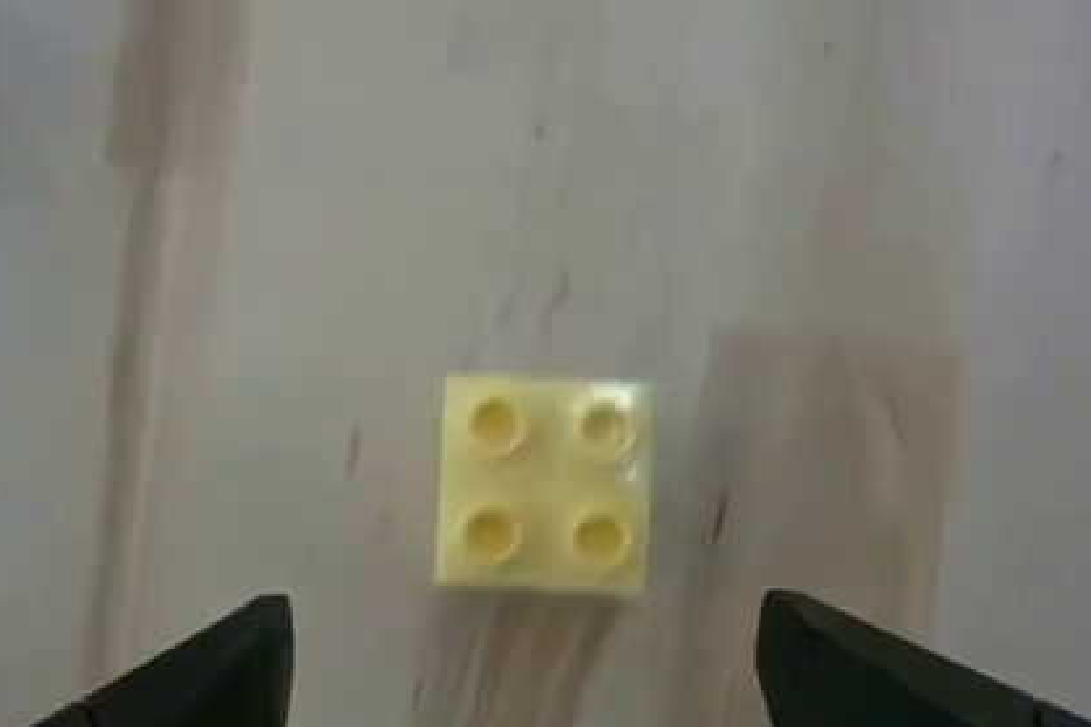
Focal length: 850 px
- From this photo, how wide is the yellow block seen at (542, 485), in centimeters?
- 3 cm
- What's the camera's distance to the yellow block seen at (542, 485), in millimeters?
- 127 mm
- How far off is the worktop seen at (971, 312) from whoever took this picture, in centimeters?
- 15 cm
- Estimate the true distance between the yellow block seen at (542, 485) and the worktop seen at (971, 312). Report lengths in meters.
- 0.08 m
